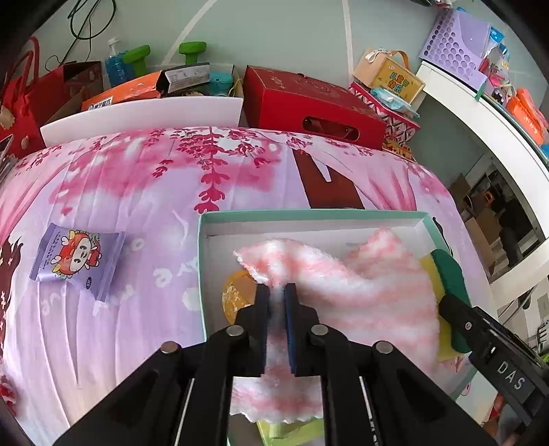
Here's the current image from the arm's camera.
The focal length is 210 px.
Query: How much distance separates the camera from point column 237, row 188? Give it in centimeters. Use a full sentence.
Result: Relative to the camera, point column 237, row 188 sits at a depth of 21.6 centimeters.
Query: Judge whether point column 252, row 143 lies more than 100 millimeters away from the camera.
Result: Yes.
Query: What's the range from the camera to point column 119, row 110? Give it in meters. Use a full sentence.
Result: In camera coordinates, point column 119, row 110 has a depth of 0.221 meters.
